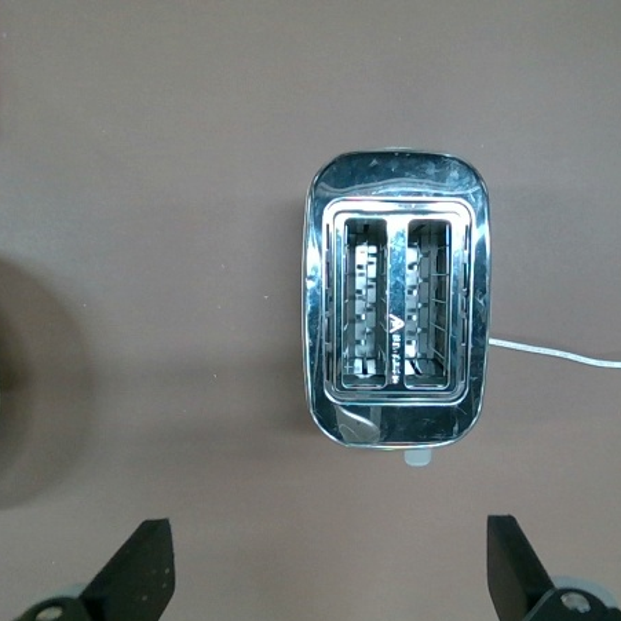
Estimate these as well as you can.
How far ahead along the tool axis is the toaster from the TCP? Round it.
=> 0.28 meters.
